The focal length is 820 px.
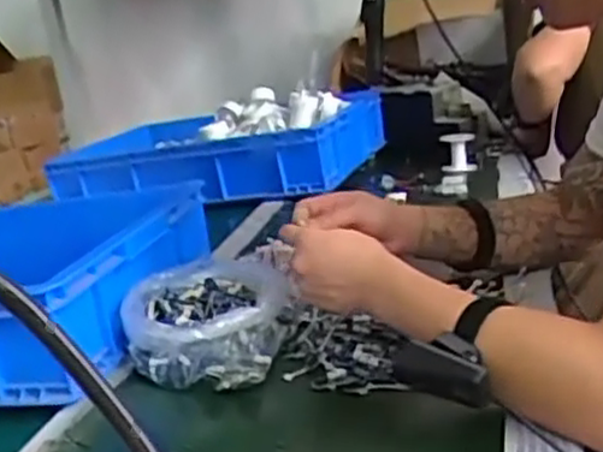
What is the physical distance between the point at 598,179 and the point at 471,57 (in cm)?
121.5

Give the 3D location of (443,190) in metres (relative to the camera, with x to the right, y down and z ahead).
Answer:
(0.251, -0.063, 1.471)

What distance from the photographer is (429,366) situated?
60.6 cm

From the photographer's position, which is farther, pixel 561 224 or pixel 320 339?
pixel 561 224

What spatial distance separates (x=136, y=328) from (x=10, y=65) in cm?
185.3

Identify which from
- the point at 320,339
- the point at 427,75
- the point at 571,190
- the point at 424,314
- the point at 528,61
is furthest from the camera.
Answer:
the point at 427,75

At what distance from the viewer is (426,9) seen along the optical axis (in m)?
1.979

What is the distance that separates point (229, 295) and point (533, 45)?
0.792 meters

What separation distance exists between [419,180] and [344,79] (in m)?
0.718

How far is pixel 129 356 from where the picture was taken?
0.809 metres

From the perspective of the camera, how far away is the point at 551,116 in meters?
1.562

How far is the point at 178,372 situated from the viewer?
763 millimetres

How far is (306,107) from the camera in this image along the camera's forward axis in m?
1.603

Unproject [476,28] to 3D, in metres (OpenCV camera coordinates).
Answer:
(0.432, -0.491, 2.066)

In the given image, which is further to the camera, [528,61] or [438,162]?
[438,162]

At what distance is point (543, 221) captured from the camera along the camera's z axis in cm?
95.9

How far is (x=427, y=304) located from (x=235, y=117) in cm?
98.0

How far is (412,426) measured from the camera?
0.671m

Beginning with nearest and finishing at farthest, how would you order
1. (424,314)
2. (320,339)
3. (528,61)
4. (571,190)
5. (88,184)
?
(424,314) < (320,339) < (571,190) < (528,61) < (88,184)

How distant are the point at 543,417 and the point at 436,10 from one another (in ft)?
5.256

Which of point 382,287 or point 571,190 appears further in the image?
point 571,190

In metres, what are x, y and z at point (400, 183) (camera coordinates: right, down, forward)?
(0.175, -0.076, 1.471)

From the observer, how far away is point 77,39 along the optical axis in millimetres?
2316
